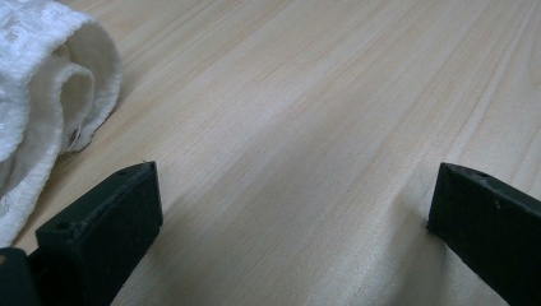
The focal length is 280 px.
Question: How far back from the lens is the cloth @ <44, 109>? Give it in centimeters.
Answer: 8.6cm

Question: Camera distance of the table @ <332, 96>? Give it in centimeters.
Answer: 12.4cm

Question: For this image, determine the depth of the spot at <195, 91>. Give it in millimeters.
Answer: 125mm

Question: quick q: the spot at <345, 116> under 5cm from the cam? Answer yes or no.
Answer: No

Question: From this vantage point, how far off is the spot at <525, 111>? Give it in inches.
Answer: 4.7in

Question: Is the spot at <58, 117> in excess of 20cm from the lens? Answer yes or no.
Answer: No

